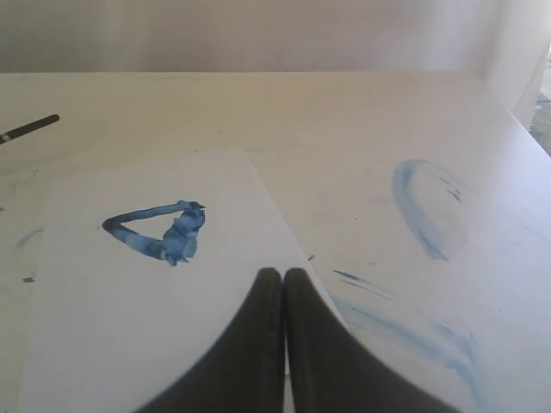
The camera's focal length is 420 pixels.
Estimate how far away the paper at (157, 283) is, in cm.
32.4
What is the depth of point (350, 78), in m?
0.68
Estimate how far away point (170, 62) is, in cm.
78.7
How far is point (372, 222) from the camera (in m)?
0.39
